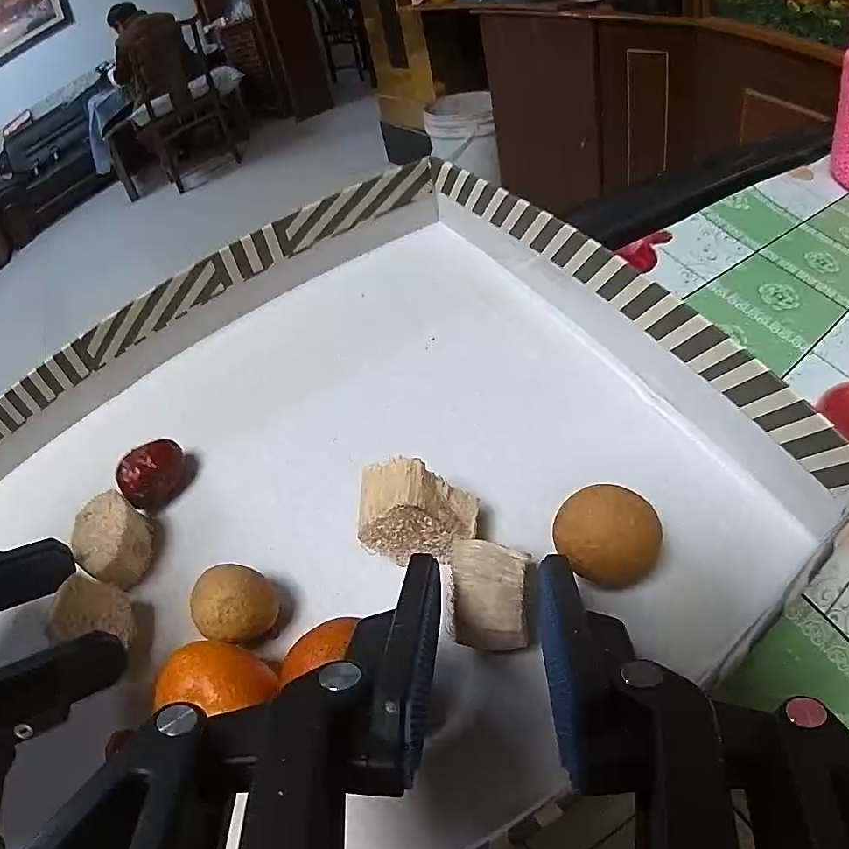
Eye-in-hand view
**Which way would a fan aimed from the brown round fruit at (607, 531) at the small dark red fruit at (150, 472) push the air, left or right as seen by the camera? Format: JSON**
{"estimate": "left"}

**Would you be wrong to say the small dark red fruit at (150, 472) is in neither the centre nor the left of the picture? Format: JSON**
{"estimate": "yes"}

